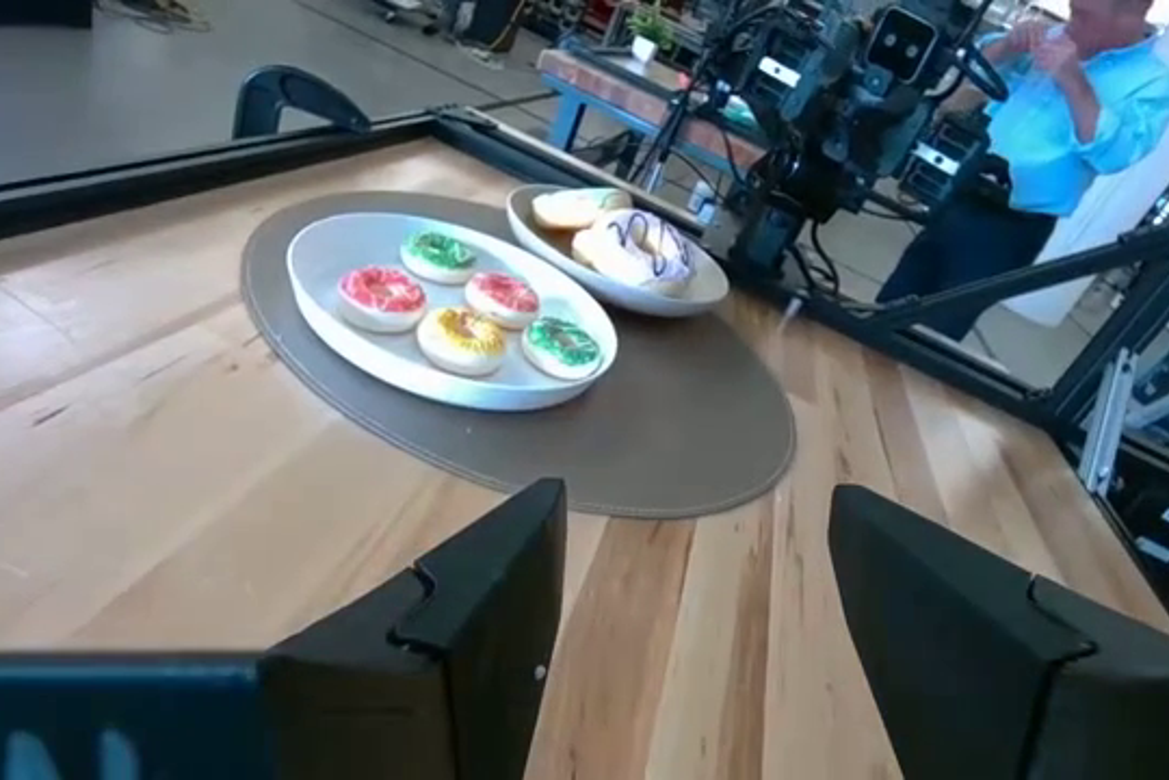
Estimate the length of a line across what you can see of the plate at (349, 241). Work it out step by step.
True size ~ 19.5 cm
Edges: (289, 260), (609, 367)
Size in the image = sqrt((609 - 289)**2 + (367 - 260)**2) = 337 px
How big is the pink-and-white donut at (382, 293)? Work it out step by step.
True size ~ 4.6 cm
Edges: (340, 300), (425, 300)
Size in the image = 425 - 340 = 85 px
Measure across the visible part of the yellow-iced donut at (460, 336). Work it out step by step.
True size ~ 5.0 cm
Edges: (422, 323), (502, 362)
Size in the image = sqrt((502 - 422)**2 + (362 - 323)**2) = 89 px
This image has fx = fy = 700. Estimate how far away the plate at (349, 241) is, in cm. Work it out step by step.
Depth = focal length * true size / size in the image = 700 * 19.5 / 337 = 40.5 cm
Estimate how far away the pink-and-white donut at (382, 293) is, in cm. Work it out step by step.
Depth = focal length * true size / size in the image = 700 * 4.6 / 85 = 37.9 cm
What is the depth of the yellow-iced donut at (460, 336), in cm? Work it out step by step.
Depth = focal length * true size / size in the image = 700 * 5.0 / 89 = 39.3 cm
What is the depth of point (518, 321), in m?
0.453
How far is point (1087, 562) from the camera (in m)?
0.544
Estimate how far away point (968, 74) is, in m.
0.541
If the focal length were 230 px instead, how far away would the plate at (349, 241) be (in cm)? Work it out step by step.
Depth = focal length * true size / size in the image = 230 * 19.5 / 337 = 13.3 cm
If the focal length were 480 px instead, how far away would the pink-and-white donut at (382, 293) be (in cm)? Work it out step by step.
Depth = focal length * true size / size in the image = 480 * 4.6 / 85 = 26.0 cm
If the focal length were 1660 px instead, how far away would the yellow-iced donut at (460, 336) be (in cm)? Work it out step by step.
Depth = focal length * true size / size in the image = 1660 * 5.0 / 89 = 93.3 cm
